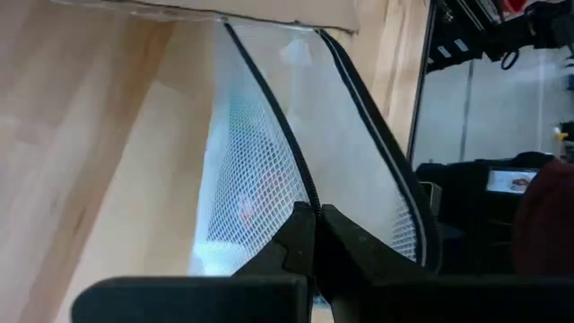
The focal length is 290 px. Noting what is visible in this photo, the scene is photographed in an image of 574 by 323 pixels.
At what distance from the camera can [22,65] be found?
21.3 cm

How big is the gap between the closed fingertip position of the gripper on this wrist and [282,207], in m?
0.017

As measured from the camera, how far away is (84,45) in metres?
0.235

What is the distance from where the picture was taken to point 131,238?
0.812 feet

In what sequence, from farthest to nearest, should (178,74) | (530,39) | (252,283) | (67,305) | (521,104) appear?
(521,104) → (530,39) → (178,74) → (67,305) → (252,283)

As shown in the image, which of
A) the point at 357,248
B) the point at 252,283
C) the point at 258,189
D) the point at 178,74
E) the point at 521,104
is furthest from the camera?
the point at 521,104

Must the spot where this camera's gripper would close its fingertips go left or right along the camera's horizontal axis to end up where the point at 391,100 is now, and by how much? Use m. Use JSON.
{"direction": "right", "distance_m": 0.154}

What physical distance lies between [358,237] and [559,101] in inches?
208.57

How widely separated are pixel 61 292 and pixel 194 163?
14.2 centimetres

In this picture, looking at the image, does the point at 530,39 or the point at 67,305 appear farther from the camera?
the point at 530,39

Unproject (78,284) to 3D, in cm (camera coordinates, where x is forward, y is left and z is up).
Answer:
(22.4, 16.5, -9.4)

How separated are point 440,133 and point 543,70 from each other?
2741 millimetres

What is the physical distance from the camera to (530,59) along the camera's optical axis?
340.1cm

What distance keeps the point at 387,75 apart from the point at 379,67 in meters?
0.022

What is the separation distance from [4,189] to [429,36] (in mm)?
634

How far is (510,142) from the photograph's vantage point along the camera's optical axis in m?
2.929

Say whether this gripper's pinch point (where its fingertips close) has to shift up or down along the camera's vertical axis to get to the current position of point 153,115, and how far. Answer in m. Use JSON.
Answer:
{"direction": "up", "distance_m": 0.064}

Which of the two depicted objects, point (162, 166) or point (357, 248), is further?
point (162, 166)

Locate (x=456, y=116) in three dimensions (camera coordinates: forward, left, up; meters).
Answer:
(2.318, -1.345, 0.387)

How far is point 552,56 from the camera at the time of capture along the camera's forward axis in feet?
12.523

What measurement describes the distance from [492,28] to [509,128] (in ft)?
9.472

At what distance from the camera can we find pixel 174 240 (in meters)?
0.268

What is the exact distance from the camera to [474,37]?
644mm

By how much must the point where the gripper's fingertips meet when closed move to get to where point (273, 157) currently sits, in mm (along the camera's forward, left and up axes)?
(25, 18, 22)

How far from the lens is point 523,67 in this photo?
3.257m

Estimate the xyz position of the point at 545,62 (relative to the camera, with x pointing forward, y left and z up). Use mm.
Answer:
(3684, -3284, 1307)

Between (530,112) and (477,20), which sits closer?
(477,20)
